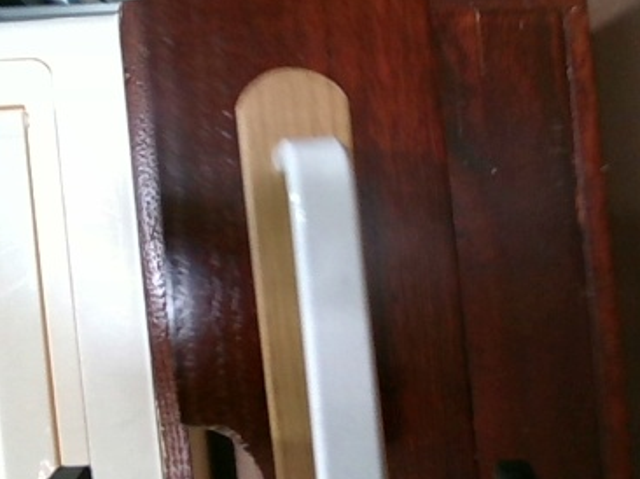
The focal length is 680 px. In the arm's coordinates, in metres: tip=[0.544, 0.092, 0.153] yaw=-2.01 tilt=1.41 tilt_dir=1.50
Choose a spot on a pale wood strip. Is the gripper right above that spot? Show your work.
Pale wood strip: at (270, 320)
Spot straight below the gripper: (308, 436)
Gap right in the picture ~ -0.018 m
Gap up in the picture ~ 0.022 m
Picture right, in the arm's axes = (cos(yaw), sin(yaw)) = (cos(-2.01), sin(-2.01)) = (-0.425, -0.905)
Picture up, in the arm's axes = (-sin(yaw), cos(yaw)) = (0.905, -0.425)
Move = gap right * picture right + gap up * picture up = -0.018 * (-0.425, -0.905) + 0.022 * (0.905, -0.425) = (0.028, 0.007) m
Target = tip + move = (0.544, 0.092) + (0.028, 0.007) = (0.572, 0.099) m
Distance to move = sqrt(0.028**2 + 0.007**2) = 0.029 m
Lined up (within 0.02 m)? 0.029 >= 0.02, so no
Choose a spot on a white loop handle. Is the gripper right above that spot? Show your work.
White loop handle: at (334, 371)
Spot straight below the gripper: (308, 436)
Gap right in the picture ~ 0.007 m
Gap up in the picture ~ 0.027 m
Picture right, in the arm's axes = (cos(yaw), sin(yaw)) = (cos(-2.01), sin(-2.01)) = (-0.425, -0.905)
Picture up, in the arm's axes = (-sin(yaw), cos(yaw)) = (0.905, -0.425)
Move = gap right * picture right + gap up * picture up = 0.007 * (-0.425, -0.905) + 0.027 * (0.905, -0.425) = (0.021, -0.018) m
Target = tip + move = (0.544, 0.092) + (0.021, -0.018) = (0.565, 0.074) m
Distance to move = sqrt(0.021**2 + (-0.018)**2) = 0.028 m
Lined up (within 0.02 m)? 0.028 >= 0.02, so no
